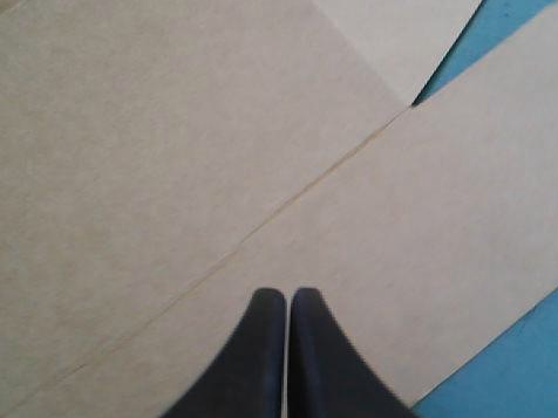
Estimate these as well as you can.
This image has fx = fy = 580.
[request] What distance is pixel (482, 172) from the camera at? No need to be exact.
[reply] 10 inches
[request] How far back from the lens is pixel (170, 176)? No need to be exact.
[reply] 11 inches
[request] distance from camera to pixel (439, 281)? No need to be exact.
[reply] 10 inches
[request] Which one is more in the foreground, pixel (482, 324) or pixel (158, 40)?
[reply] pixel (482, 324)
